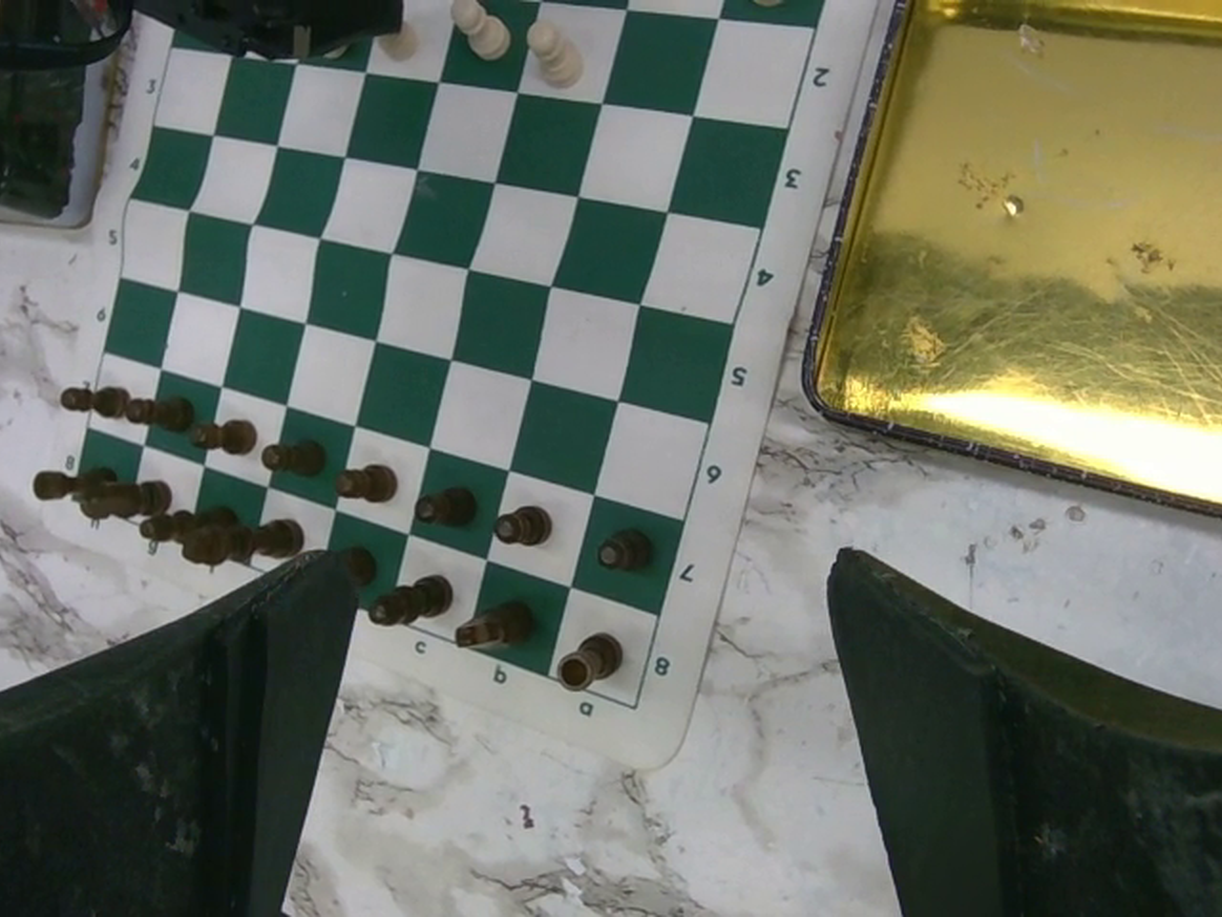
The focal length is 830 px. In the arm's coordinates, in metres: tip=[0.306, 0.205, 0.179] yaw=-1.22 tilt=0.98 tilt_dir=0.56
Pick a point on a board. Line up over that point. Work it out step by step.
Board: at (451, 268)
Going straight down, the gripper lands at: (736, 545)
Gap right in the picture: about -0.114 m
Gap up in the picture: about 0.113 m
Picture right, in the arm's axes = (cos(yaw), sin(yaw)) = (cos(-1.22), sin(-1.22)) = (0.344, -0.939)
Picture up, in the arm's axes = (-sin(yaw), cos(yaw)) = (0.939, 0.344)
Move = gap right * picture right + gap up * picture up = -0.114 * (0.344, -0.939) + 0.113 * (0.939, 0.344) = (0.067, 0.146) m
Goal = tip + move = (0.306, 0.205) + (0.067, 0.146) = (0.373, 0.351) m
Length of the move = sqrt(0.067^2 + 0.146^2) = 0.161 m
Already lined up (within 0.02 m)? 0.161 >= 0.02, so no
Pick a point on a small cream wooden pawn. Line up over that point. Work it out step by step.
Small cream wooden pawn: at (552, 46)
Going straight down, the gripper lands at: (736, 545)
Gap right in the picture: about -0.062 m
Gap up in the picture: about 0.188 m
Picture right, in the arm's axes = (cos(yaw), sin(yaw)) = (cos(-1.22), sin(-1.22)) = (0.344, -0.939)
Picture up, in the arm's axes = (-sin(yaw), cos(yaw)) = (0.939, 0.344)
Move = gap right * picture right + gap up * picture up = -0.062 * (0.344, -0.939) + 0.188 * (0.939, 0.344) = (0.155, 0.123) m
Goal = tip + move = (0.306, 0.205) + (0.155, 0.123) = (0.461, 0.328) m
Length of the move = sqrt(0.155^2 + 0.123^2) = 0.198 m
Already lined up (within 0.02 m)? 0.198 >= 0.02, so no
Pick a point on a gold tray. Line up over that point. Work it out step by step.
Gold tray: at (1119, 316)
Going straight down, the gripper lands at: (736, 545)
Gap right in the picture: about 0.126 m
Gap up in the picture: about 0.073 m
Picture right, in the arm's axes = (cos(yaw), sin(yaw)) = (cos(-1.22), sin(-1.22)) = (0.344, -0.939)
Picture up, in the arm's axes = (-sin(yaw), cos(yaw)) = (0.939, 0.344)
Move = gap right * picture right + gap up * picture up = 0.126 * (0.344, -0.939) + 0.073 * (0.939, 0.344) = (0.112, -0.093) m
Goal = tip + move = (0.306, 0.205) + (0.112, -0.093) = (0.418, 0.112) m
Length of the move = sqrt(0.112^2 + (-0.093)^2) = 0.146 m
Already lined up (within 0.02 m)? 0.146 >= 0.02, so no
